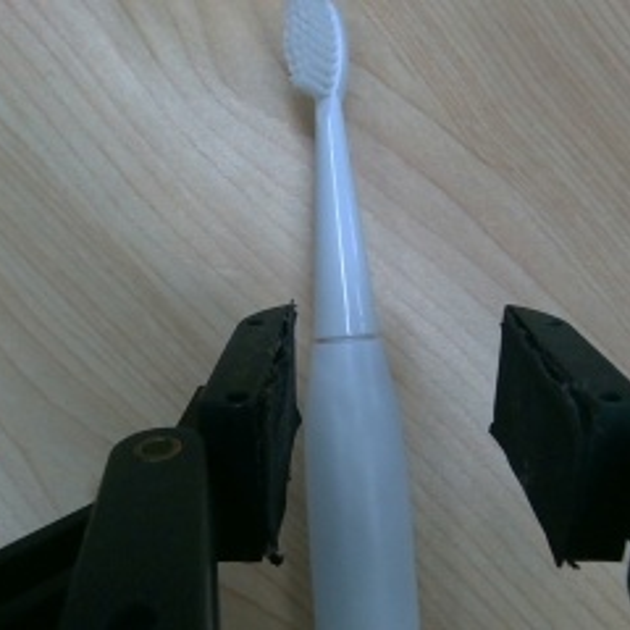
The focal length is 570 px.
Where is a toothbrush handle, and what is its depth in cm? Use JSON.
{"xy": [358, 486], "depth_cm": 12.7}
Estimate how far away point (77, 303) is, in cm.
14.1
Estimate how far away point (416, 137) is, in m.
0.152
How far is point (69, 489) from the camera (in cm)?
14.0
